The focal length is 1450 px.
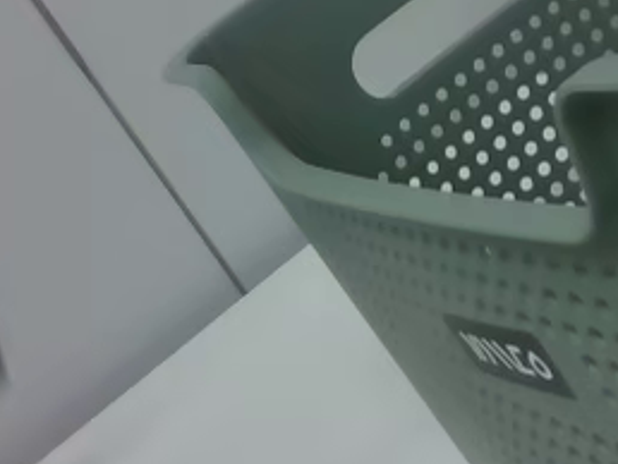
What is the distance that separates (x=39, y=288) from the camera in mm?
875

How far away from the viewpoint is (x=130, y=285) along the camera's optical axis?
89.8cm

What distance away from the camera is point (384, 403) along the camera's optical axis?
2.145 ft

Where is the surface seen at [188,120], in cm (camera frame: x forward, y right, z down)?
(89.8, -7.4, -6.9)

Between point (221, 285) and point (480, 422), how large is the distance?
0.469 meters

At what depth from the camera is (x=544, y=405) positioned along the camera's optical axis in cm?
39.1

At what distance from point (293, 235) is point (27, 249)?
0.168 meters

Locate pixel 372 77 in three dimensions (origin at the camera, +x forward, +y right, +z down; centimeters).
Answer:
(93.2, 4.1, -10.0)

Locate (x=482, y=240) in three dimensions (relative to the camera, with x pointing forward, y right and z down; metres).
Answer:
(0.331, 0.040, 0.002)

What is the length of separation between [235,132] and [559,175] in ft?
0.569

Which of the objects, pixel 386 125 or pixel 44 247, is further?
pixel 44 247

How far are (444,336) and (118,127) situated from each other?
48.9 centimetres

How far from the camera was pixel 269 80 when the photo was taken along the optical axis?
0.530m

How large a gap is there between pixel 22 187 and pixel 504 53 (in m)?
0.386

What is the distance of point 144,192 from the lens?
35.19 inches

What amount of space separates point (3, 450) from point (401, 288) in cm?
50.1

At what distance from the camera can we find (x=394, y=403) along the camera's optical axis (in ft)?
2.124

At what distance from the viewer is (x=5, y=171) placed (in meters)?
0.859

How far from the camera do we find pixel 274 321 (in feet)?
2.690
